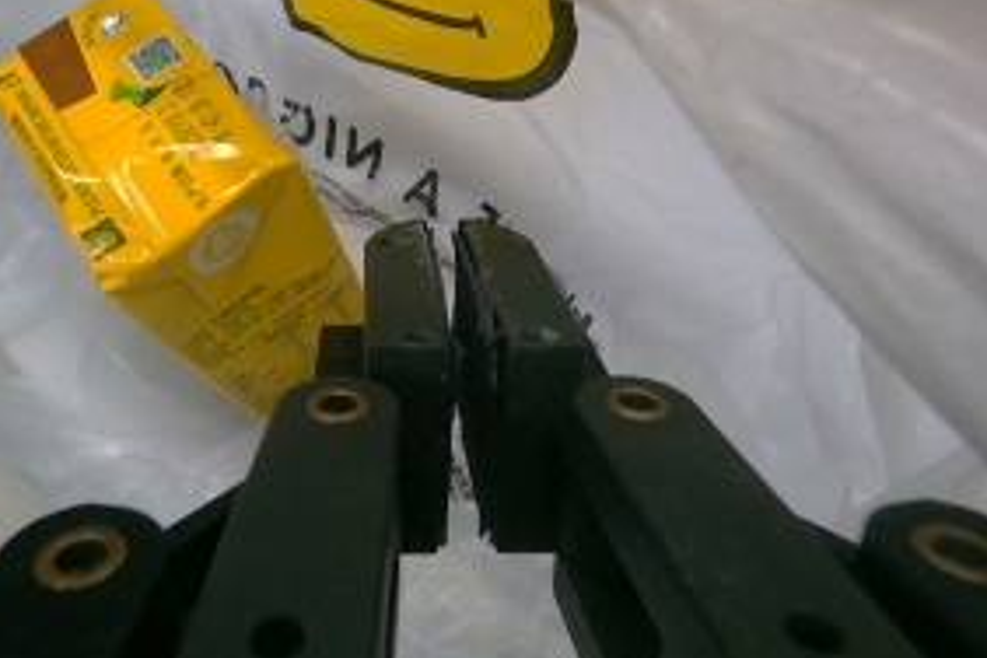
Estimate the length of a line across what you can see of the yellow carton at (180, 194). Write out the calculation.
True size ≈ 3.8 cm
Edges: (92, 272), (261, 124)
Apparent size = √((261 - 92)² + (272 - 124)²) = 225 px
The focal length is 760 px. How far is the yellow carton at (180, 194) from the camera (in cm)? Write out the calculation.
Distance from the camera = focal length · true size / apparent size = 760 · 3.8 / 225 = 12.8 cm
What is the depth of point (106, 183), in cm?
13.3
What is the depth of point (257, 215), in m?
0.14
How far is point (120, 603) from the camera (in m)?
0.05
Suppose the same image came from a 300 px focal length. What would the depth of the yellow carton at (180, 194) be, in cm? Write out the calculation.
Distance from the camera = focal length · true size / apparent size = 300 · 3.8 / 225 = 5.1 cm
